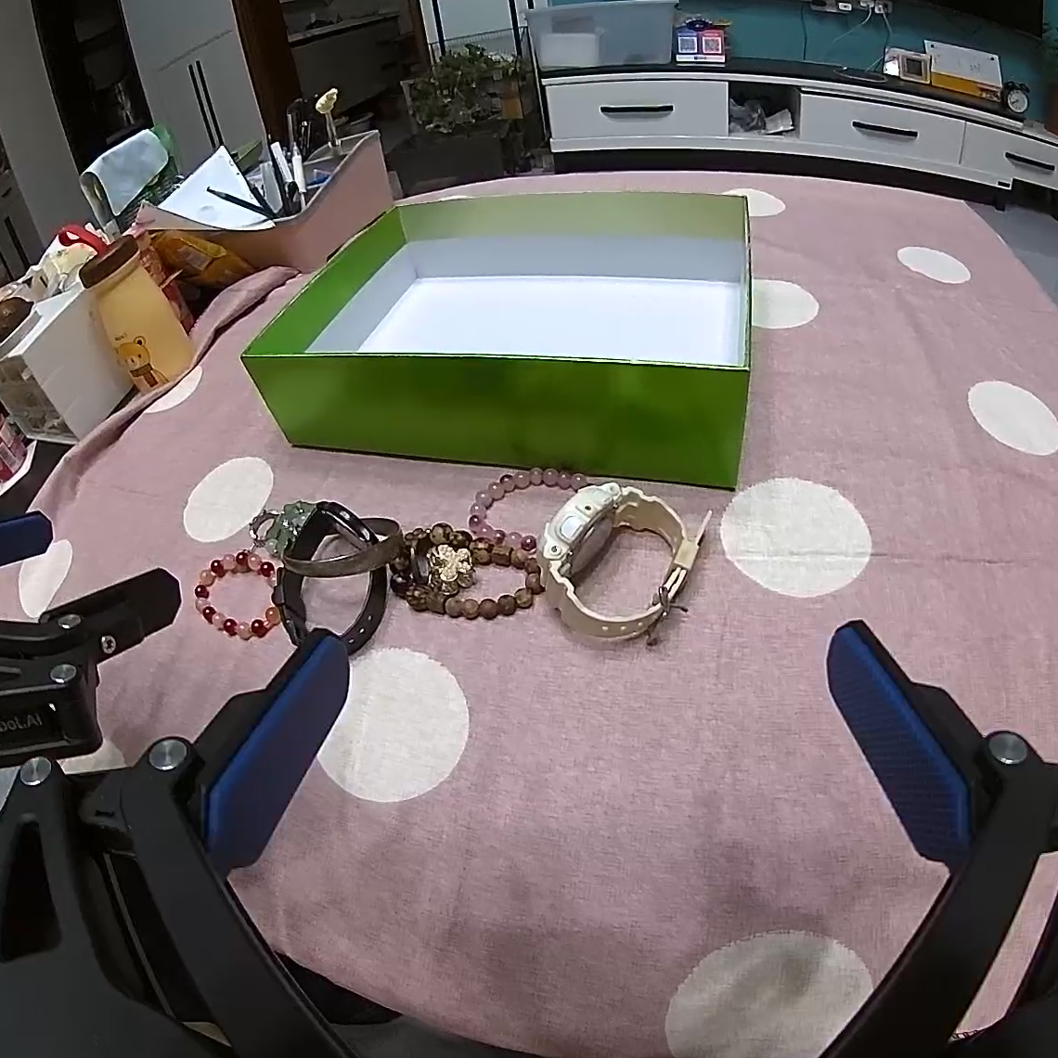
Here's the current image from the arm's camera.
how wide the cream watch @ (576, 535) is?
~6.0 cm
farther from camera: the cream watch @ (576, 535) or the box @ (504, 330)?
the box
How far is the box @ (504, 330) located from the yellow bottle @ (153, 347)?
~32.6 cm
